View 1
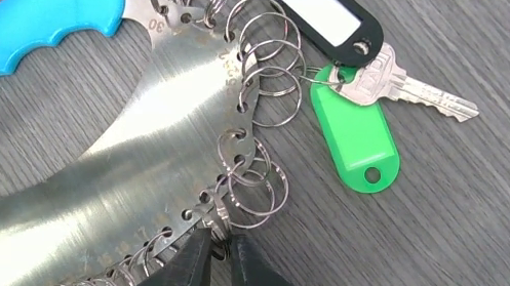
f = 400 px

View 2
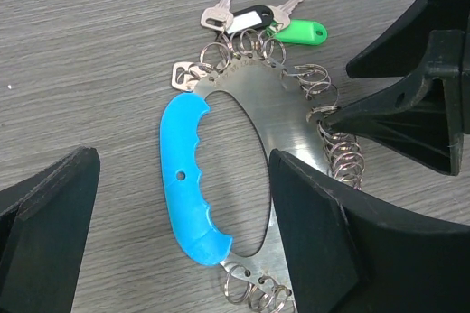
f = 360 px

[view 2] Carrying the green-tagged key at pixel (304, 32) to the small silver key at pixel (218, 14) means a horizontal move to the left in the frame.
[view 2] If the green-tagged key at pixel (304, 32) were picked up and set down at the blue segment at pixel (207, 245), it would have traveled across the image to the left.
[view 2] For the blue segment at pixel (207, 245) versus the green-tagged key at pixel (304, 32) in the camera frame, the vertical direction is down.
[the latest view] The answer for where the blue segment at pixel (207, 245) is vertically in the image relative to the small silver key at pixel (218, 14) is down.
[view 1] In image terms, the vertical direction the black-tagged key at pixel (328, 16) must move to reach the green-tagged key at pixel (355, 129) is down.
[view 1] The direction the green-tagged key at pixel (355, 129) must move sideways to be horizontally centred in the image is left.
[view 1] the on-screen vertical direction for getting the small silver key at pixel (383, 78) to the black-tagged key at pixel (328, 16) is up
